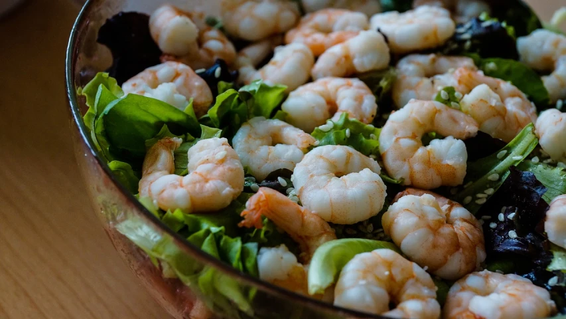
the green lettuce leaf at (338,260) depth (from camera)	33 centimeters
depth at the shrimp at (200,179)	34 centimeters
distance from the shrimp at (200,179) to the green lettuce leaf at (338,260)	6 centimeters
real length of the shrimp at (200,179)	4 centimeters
